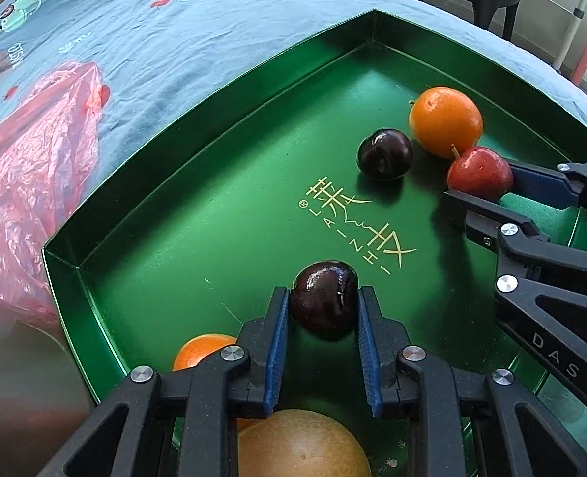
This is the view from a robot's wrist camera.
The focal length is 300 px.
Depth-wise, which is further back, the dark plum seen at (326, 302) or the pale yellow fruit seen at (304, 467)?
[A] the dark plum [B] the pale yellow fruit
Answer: [A]
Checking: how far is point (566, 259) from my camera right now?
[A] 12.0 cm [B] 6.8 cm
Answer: [B]
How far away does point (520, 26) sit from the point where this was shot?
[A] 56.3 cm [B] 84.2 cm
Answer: [B]
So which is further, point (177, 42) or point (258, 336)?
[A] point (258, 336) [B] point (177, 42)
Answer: [B]
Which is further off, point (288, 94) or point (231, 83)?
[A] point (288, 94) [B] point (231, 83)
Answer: [A]
